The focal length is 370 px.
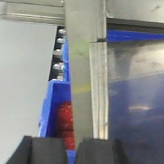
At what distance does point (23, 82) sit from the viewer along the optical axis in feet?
6.30

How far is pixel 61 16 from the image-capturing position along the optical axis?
58.4 centimetres

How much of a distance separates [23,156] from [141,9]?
0.50 meters

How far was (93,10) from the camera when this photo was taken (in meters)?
0.56

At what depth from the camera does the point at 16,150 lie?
0.358 ft

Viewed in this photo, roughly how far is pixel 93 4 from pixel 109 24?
0.167ft

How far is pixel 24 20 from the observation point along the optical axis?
23.96 inches

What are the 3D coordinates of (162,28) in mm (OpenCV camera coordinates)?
(125, -83, 595)

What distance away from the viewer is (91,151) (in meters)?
0.11

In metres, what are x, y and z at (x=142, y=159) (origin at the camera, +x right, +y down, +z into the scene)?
(0.051, 0.066, 0.319)

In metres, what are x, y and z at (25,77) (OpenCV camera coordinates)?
(-0.299, -0.022, 1.967)

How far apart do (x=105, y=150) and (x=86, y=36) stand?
18.92 inches

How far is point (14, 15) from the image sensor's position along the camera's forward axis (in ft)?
1.98

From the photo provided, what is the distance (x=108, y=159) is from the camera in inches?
4.13

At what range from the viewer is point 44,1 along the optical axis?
58.9 centimetres
